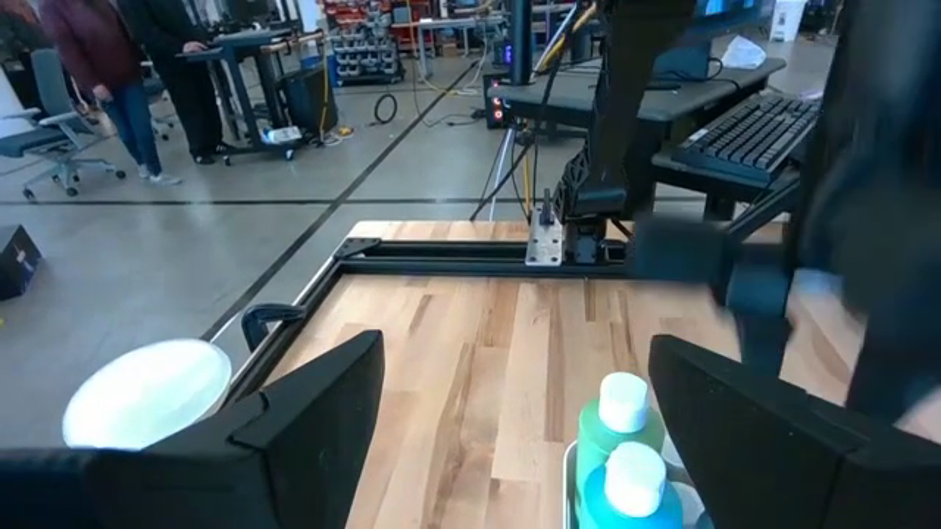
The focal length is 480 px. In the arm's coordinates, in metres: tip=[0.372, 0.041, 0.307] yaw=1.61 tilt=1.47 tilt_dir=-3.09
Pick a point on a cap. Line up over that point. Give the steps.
Cap: at (622, 403)
Going straight down, the gripper lands: below the picture
Offset right in the picture ≈ 0.062 m
Offset up in the picture ≈ 0.114 m
Picture right, in the arm's axes = (cos(yaw), sin(yaw)) = (cos(1.61), sin(1.61)) = (-0.039, 0.999)
Picture up, in the arm's axes = (-sin(yaw), cos(yaw)) = (-0.999, -0.039)
Move = offset right × picture right + offset up × picture up = 0.062 × (-0.039, 0.999) + 0.114 × (-0.999, -0.039) = (-0.116, 0.057) m
New position = tip + move = (0.372, 0.041) + (-0.116, 0.057) = (0.256, 0.098) m
Distance to move = √((-0.116)² + 0.057²) = 0.129 m
Lined up already (within 0.02 m)? 0.129 ≥ 0.02, so no
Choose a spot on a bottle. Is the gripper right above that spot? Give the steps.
Bottle: at (632, 500)
Going straight down, the gripper lands: below the picture
Offset right in the picture ≈ 0.055 m
Offset up in the picture ≈ 0.063 m
Picture right, in the arm's axes = (cos(yaw), sin(yaw)) = (cos(1.61), sin(1.61)) = (-0.039, 0.999)
Picture up, in the arm's axes = (-sin(yaw), cos(yaw)) = (-0.999, -0.039)
Move = offset right × picture right + offset up × picture up = 0.055 × (-0.039, 0.999) + 0.063 × (-0.999, -0.039) = (-0.065, 0.052) m
New position = tip + move = (0.372, 0.041) + (-0.065, 0.052) = (0.307, 0.093) m
Distance to move = √((-0.065)² + 0.052²) = 0.083 m
Lined up (within 0.02 m)? 0.083 ≥ 0.02, so no
